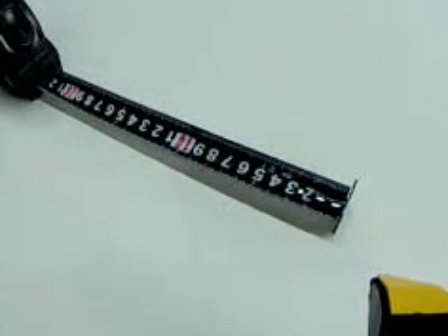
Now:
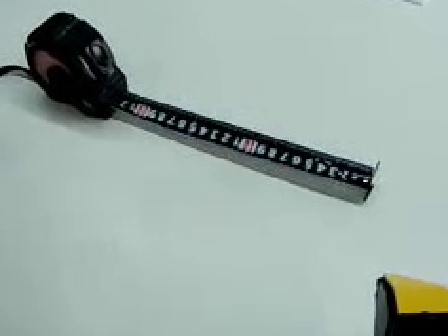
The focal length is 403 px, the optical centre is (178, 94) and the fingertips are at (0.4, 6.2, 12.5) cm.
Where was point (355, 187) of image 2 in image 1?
[321, 214]
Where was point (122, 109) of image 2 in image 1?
[50, 90]
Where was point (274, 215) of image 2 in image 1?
[225, 236]
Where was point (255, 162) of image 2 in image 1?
[193, 167]
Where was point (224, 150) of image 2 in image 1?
[155, 148]
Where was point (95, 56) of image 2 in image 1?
[8, 23]
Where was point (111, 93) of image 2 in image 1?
[36, 70]
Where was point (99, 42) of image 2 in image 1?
[15, 8]
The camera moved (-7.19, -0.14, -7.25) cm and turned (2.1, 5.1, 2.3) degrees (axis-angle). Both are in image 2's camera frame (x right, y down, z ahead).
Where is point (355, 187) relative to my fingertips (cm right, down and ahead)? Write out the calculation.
Match in image 1: (321, 214)
Lens distortion: too large to triangulate
Estimated depth ≈ 27.1 cm
Right of the camera ≈ 13.1 cm
Down from the camera ≈ 6.8 cm
Offset = (right, down, depth) − fingertips = (13.1, 6.8, 27.1) − (0.4, 6.2, 12.5) = (12.7, 0.6, 14.6) cm
Between the fingers? no
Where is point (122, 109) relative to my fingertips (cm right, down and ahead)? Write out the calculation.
Match in image 1: (50, 90)
Lens distortion: small
Corrected for the turn = (50, 90) rotated by (-2.1, -5.1, -2.3) degrees = (9, 111)
Disparity in x = 9 − 122 = -113 px
Pixels from centre = 9 − 178 = -169 px
Depth = (focal length × move right − pixels from centre × move ahead) / disparity = (403 × (-7.19) − (-169) × (-7.25)) / (-113) = (-2897.57 − 1225.25) / (-113) = -4122.82 / (-113) = 36.5 cm
Right of the camera = (x − centre x) × depth / focal length = (122 − 178) × 36.5 / 403 = -5.1 cm
Down from the camera = (y − centre y) × depth / focal length = (109 − 94) × 36.5 / 403 = 1.4 cm
Offset = (right, down, depth) − fingertips = (-5.1, 1.4, 36.5) − (0.4, 6.2, 12.5) = (-5.5, -4.8, 24.0) cm
Between the fingers? no
